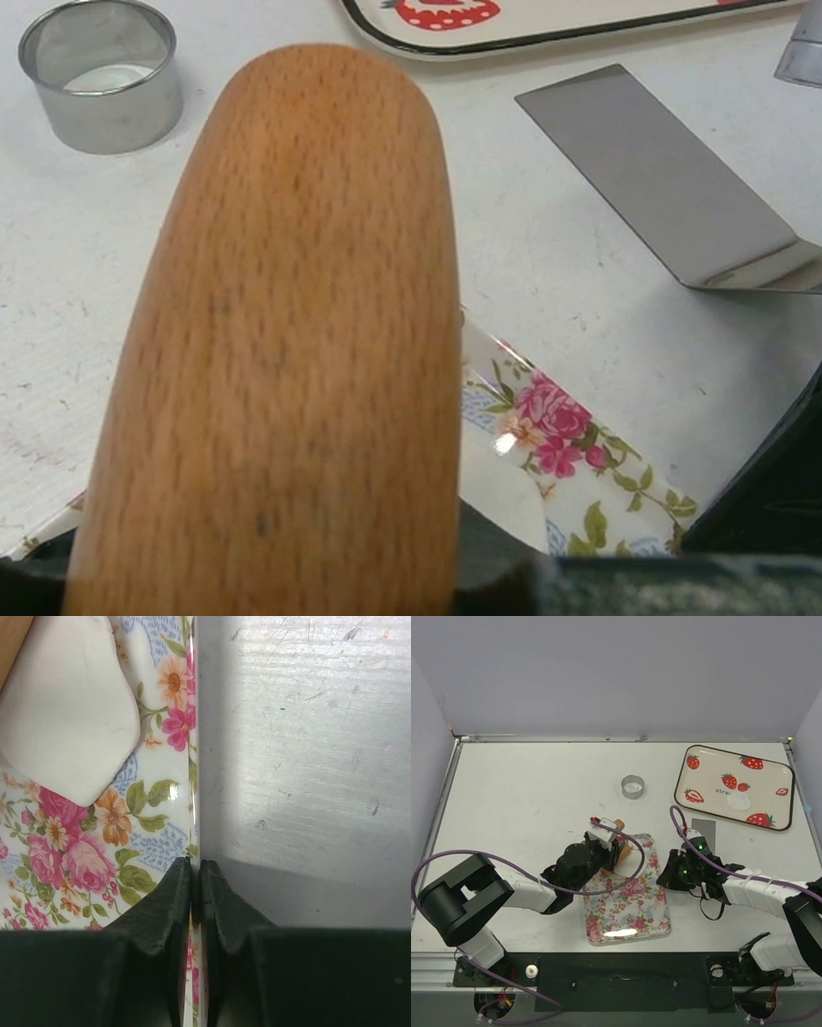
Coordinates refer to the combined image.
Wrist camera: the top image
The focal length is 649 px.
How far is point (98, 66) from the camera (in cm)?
33.2
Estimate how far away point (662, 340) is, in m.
0.270
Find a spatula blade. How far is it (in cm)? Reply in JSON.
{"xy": [664, 181], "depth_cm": 31.5}
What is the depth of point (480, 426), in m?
0.245
